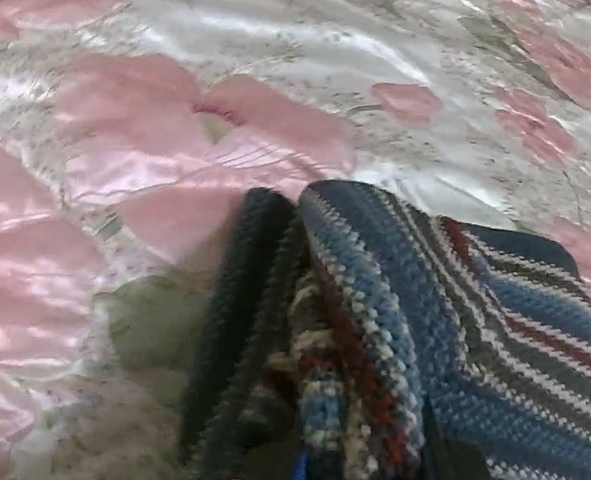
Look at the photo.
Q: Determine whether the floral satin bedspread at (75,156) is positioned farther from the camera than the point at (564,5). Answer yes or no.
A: No.
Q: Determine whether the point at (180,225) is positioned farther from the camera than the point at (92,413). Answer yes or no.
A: Yes.
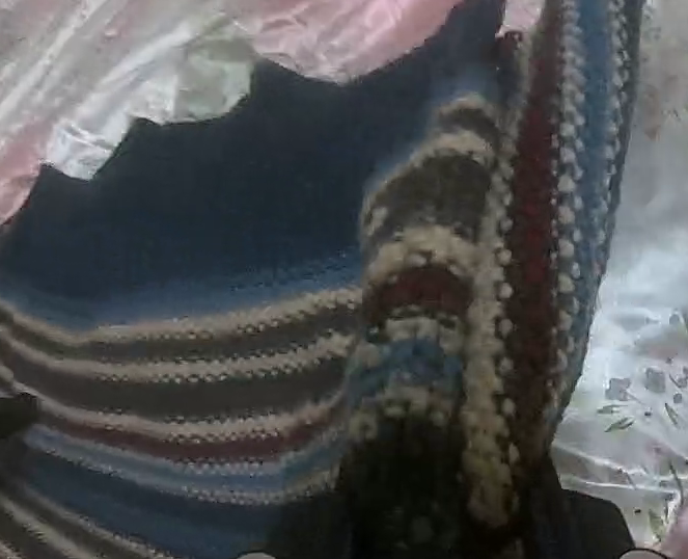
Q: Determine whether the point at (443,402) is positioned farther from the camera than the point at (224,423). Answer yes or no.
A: No.
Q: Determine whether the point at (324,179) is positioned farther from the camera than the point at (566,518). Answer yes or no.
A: Yes.
